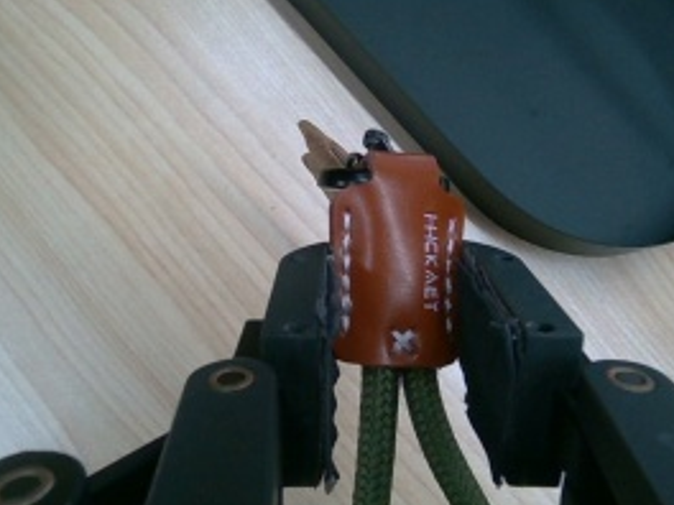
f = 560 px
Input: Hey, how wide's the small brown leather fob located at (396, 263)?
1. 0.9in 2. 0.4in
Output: 1.
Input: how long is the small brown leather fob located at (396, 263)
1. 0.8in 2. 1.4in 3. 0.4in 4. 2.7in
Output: 2.
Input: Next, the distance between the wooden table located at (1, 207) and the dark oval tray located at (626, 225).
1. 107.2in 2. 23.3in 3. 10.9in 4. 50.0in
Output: 3.
